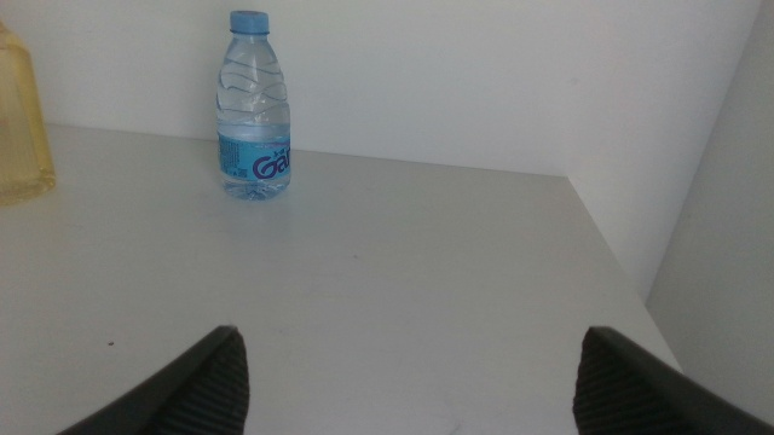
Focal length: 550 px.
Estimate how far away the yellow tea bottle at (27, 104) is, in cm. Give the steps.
True span: about 12.5 cm
Endpoints: (27, 52), (27, 197)
Span in pixels = 197 - 52 = 145 px
Distance = focal length * true span / span in pixels = 550 * 12.5 / 145 = 47.4 cm
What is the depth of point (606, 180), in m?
0.660
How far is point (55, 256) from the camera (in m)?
0.411
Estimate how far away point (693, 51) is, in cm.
58.5
